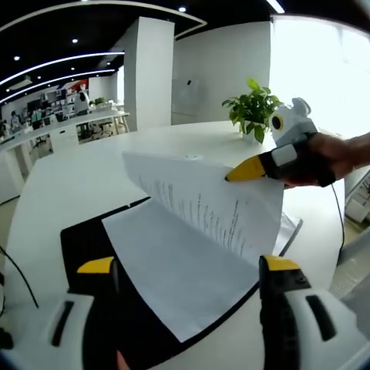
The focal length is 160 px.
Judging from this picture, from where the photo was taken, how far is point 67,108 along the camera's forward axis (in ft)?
11.263

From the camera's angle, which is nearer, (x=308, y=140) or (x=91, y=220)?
(x=308, y=140)

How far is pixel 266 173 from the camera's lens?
0.186 m

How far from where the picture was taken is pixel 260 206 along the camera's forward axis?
0.199 m

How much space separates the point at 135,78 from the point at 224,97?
1619 millimetres

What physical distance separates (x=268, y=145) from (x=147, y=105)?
239.3 centimetres

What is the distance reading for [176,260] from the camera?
252mm

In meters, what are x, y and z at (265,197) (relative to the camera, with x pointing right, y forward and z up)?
(0.106, 0.195, -0.017)

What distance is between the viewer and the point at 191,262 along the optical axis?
0.247m

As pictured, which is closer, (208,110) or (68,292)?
(68,292)

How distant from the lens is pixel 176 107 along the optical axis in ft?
11.675

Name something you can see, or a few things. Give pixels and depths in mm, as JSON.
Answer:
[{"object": "lifted page", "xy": [201, 200], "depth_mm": 231}, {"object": "potted plant", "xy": [251, 112], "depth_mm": 758}]

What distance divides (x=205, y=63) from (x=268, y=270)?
3555 millimetres

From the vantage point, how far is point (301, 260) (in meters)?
0.234

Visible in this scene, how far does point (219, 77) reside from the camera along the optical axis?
8.242 ft

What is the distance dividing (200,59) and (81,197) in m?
3.509

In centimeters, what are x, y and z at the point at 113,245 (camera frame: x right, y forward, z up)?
(-13.5, 27.1, -11.4)

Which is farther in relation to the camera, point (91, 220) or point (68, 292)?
point (91, 220)
